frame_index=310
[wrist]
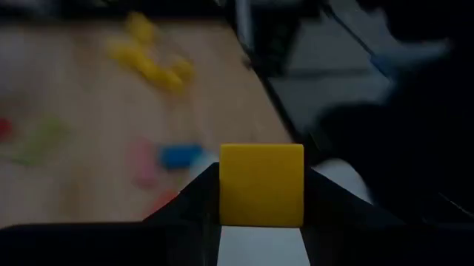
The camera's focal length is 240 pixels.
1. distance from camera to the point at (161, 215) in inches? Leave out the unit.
2.4
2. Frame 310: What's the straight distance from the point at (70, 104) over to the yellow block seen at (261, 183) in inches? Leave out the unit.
16.0
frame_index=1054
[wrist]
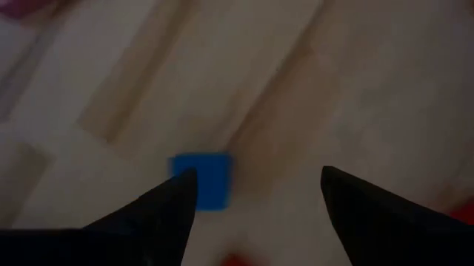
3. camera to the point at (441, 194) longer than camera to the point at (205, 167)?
yes
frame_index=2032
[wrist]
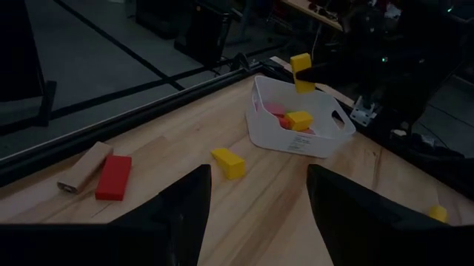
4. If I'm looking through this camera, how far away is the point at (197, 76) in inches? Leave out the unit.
92.2
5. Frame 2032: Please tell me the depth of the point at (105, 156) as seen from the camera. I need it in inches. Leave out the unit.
12.6
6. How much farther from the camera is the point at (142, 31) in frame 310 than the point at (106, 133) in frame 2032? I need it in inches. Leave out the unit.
4.9
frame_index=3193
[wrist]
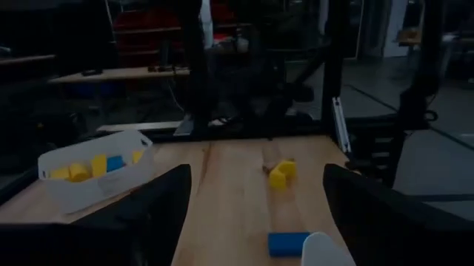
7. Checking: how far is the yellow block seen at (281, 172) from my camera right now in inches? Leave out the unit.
19.2
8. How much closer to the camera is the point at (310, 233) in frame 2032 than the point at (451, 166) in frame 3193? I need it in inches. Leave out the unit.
64.8
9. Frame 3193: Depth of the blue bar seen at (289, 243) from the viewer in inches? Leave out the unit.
12.8
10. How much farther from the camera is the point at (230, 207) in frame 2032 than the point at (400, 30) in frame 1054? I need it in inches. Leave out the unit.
7.3
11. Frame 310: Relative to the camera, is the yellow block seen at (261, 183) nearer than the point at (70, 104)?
yes
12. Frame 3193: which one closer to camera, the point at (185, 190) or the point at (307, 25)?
point at (185, 190)
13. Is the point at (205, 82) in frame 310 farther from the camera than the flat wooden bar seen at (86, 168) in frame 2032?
yes
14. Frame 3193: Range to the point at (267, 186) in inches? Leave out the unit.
18.8
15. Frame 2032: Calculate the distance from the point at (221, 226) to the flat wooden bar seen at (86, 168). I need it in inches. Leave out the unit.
7.4
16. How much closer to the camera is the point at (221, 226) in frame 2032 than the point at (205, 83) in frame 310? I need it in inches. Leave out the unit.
5.5
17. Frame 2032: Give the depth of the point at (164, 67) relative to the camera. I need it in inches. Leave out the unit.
89.8
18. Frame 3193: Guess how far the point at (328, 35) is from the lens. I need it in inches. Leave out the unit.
23.4
